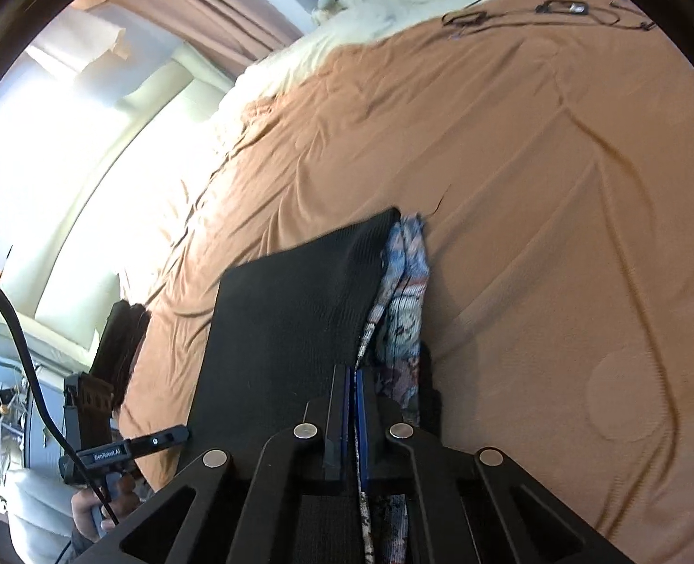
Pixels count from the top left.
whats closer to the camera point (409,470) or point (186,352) Point (409,470) is the nearer one.
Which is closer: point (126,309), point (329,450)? Point (329,450) sits closer.
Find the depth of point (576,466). Somewhere near 9.1 cm.
